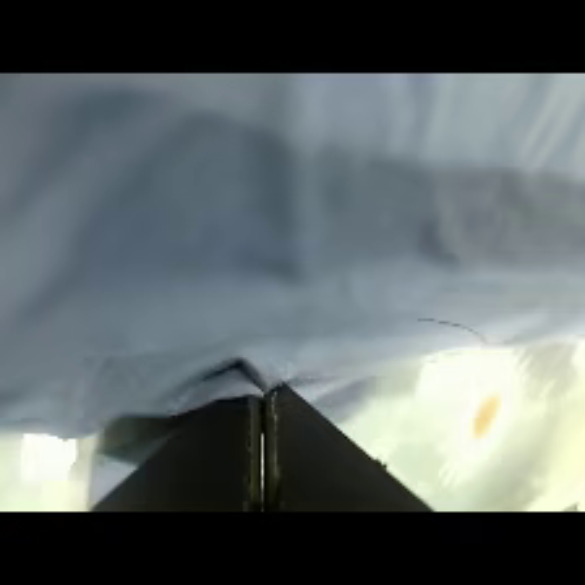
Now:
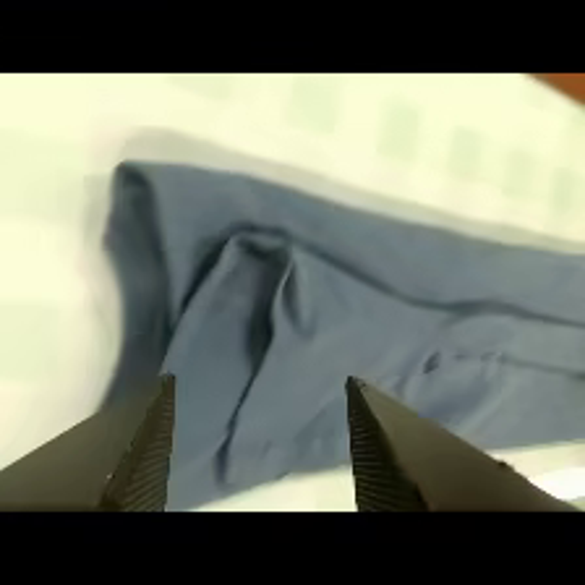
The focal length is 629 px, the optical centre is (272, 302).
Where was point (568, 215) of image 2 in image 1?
out of view
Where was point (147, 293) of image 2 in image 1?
out of view
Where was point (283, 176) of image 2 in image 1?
out of view
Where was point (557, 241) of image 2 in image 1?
out of view
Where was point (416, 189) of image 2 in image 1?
out of view
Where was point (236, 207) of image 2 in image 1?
out of view
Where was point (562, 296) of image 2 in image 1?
out of view
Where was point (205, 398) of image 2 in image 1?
out of view
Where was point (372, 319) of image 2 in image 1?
out of view
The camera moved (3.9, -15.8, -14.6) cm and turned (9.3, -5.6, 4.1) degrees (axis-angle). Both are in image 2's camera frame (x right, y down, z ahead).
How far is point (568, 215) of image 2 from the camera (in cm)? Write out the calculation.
Same point in image 1: out of view, so can't triangulate
Estimated depth ≈ 55.8 cm
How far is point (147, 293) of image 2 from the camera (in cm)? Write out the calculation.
Same point in image 1: out of view, so can't triangulate
Estimated depth ≈ 32.5 cm
